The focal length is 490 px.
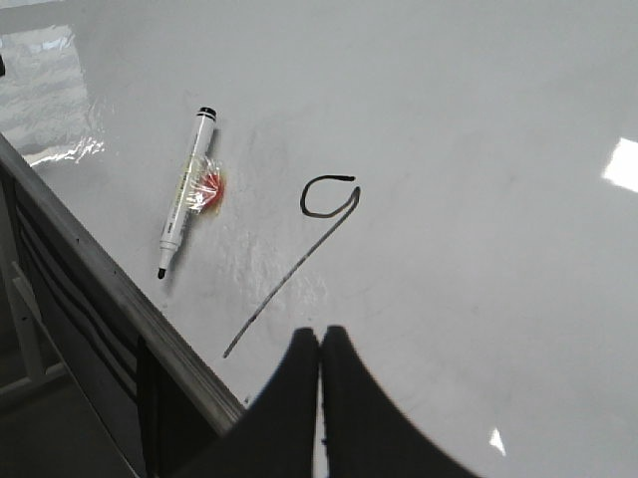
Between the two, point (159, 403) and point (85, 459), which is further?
point (85, 459)

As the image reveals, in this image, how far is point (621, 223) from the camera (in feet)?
0.817

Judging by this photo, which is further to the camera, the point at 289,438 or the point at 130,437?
the point at 130,437

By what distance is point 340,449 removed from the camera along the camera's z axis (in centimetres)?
7.2

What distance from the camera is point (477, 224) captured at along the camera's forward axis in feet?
0.930

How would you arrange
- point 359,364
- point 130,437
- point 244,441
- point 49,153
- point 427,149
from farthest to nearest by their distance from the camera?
point 130,437
point 49,153
point 427,149
point 359,364
point 244,441

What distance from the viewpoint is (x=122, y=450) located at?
2.316ft

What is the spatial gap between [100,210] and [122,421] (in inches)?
13.60

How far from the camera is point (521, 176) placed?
11.07 inches

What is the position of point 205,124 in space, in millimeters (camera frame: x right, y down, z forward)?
(-93, -82, 389)

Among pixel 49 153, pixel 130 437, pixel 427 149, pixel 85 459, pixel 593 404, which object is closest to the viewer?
pixel 593 404

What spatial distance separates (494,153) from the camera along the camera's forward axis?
29.3 centimetres

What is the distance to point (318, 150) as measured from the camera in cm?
35.5

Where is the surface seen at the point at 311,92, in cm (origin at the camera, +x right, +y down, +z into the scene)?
(-0.9, -10.6, 37.8)

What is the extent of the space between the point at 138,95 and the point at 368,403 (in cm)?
46.8

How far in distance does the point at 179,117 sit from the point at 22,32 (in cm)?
37.1

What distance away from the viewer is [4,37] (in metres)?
0.665

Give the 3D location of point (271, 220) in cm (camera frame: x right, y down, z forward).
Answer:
(-3.7, -0.6, 35.3)

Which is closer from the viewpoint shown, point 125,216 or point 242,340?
point 242,340

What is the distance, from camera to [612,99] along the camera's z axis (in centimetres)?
27.2

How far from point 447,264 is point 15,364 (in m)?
1.330

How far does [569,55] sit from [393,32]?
12.4 centimetres

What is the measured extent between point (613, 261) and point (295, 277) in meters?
0.183
